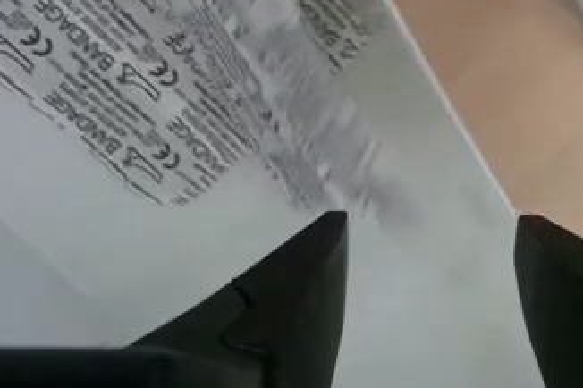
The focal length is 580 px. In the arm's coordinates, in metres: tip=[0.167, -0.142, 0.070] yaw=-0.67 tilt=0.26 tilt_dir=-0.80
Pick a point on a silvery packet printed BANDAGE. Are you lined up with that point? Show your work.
Silvery packet printed BANDAGE: at (142, 8)
Spot straight below the gripper: (343, 105)
Gap right in the picture ≈ -0.055 m
Gap up in the picture ≈ 0.033 m
Picture right, in the arm's axes = (cos(yaw), sin(yaw)) = (cos(-0.67), sin(-0.67)) = (0.784, -0.621)
Picture up, in the arm's axes = (-sin(yaw), cos(yaw)) = (0.621, 0.784)
Move = gap right * picture right + gap up * picture up = -0.055 * (0.784, -0.621) + 0.033 * (0.621, 0.784) = (-0.023, 0.060) m
Target = tip + move = (0.167, -0.142) + (-0.023, 0.060) = (0.144, -0.082) m
Length of the move = sqrt((-0.023)^2 + 0.060^2) = 0.064 m
Lined up (within 0.02 m)? 0.064 >= 0.02, so no
